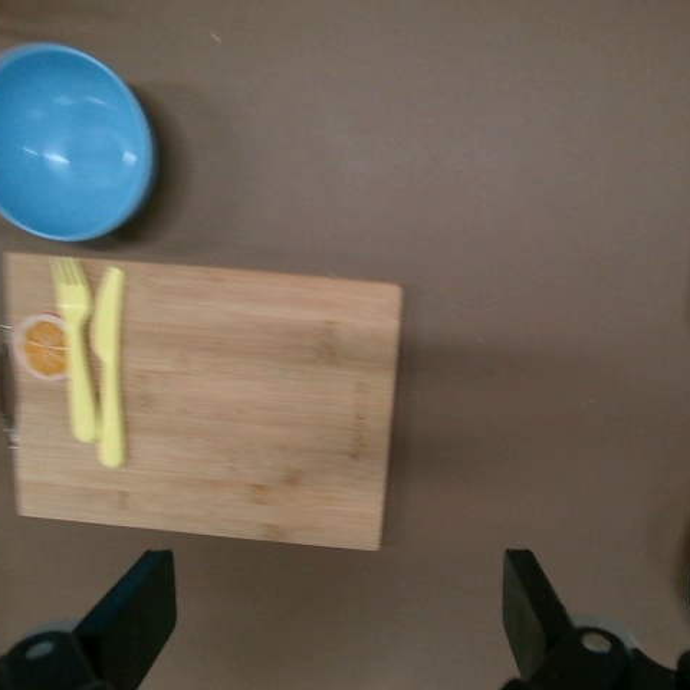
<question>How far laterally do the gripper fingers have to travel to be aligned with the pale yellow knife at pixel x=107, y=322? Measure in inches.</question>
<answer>8.4 inches to the left.</answer>
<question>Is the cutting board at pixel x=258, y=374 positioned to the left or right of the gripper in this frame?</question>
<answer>Left.</answer>
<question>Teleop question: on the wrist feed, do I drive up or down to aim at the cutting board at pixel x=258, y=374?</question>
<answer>Up.</answer>
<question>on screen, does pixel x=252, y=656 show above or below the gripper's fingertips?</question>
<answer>Below.</answer>
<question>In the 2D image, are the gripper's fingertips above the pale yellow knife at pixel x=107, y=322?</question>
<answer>No.</answer>
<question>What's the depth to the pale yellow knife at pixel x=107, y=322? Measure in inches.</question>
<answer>18.2 inches.</answer>
